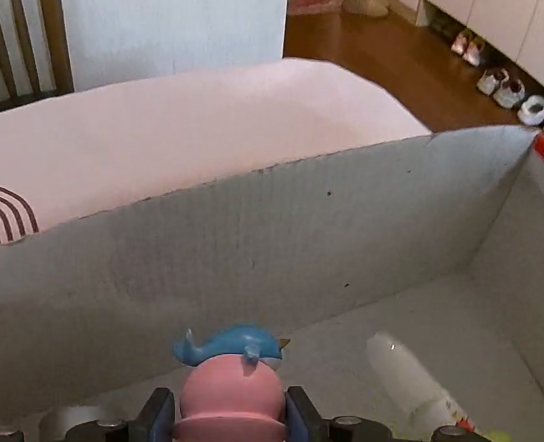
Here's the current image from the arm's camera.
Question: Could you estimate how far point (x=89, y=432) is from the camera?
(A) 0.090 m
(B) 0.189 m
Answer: (A)

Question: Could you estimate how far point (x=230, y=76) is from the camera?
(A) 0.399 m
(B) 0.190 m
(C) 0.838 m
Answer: (A)

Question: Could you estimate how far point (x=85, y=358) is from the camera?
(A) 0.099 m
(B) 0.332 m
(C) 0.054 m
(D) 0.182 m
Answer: (D)

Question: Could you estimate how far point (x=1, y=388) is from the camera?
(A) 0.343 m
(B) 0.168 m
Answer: (B)

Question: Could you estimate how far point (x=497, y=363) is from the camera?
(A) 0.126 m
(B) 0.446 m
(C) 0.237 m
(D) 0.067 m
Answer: (C)

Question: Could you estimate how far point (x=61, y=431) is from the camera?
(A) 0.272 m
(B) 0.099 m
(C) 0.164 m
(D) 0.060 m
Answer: (C)

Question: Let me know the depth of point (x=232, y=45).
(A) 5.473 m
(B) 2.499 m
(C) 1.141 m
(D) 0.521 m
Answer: (C)

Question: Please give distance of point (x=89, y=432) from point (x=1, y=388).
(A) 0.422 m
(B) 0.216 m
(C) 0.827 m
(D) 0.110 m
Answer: (D)

